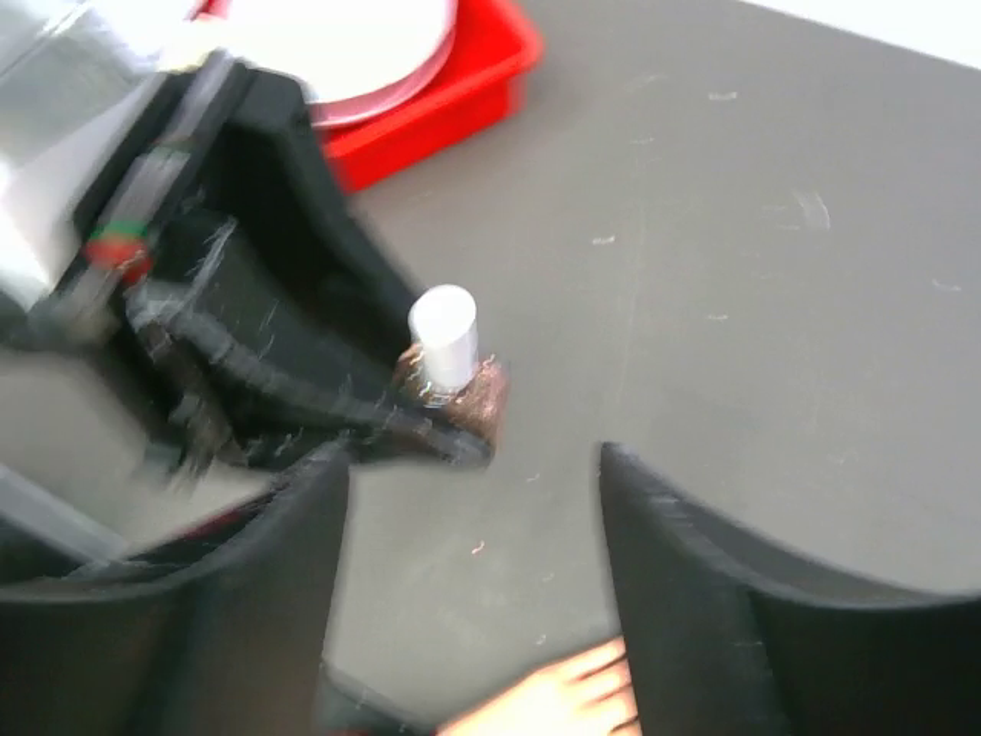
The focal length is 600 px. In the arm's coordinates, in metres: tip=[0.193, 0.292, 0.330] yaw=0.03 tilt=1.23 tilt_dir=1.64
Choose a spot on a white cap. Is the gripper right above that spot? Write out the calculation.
White cap: at (445, 313)
Going straight down, the gripper lands at: (516, 547)
Gap right in the image ≈ -0.008 m
Gap up in the image ≈ 0.034 m
Image right, in the arm's axes = (cos(yaw), sin(yaw)) = (cos(0.03), sin(0.03)) = (1.000, 0.030)
Image up, in the arm's axes = (-sin(yaw), cos(yaw)) = (-0.030, 1.000)
Move = gap right * image right + gap up * image up = -0.008 * (1.000, 0.030) + 0.034 * (-0.030, 1.000) = (-0.009, 0.034) m
Goal = tip + move = (0.193, 0.292) + (-0.009, 0.034) = (0.184, 0.326) m
Distance to move = sqrt((-0.009)^2 + 0.034^2) = 0.035 m
Lined up (within 0.02 m)? 0.035 >= 0.02, so no
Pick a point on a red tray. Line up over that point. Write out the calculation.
Red tray: at (479, 88)
Going straight down, the gripper lands at: (516, 547)
Gap right in the image ≈ -0.025 m
Gap up in the image ≈ 0.348 m
Image right, in the arm's axes = (cos(yaw), sin(yaw)) = (cos(0.03), sin(0.03)) = (1.000, 0.030)
Image up, in the arm's axes = (-sin(yaw), cos(yaw)) = (-0.030, 1.000)
Move = gap right * image right + gap up * image up = -0.025 * (1.000, 0.030) + 0.348 * (-0.030, 1.000) = (-0.035, 0.347) m
Goal = tip + move = (0.193, 0.292) + (-0.035, 0.347) = (0.158, 0.639) m
Distance to move = sqrt((-0.035)^2 + 0.347^2) = 0.349 m
Lined up before the move (within 0.02 m)? 0.349 >= 0.02, so no
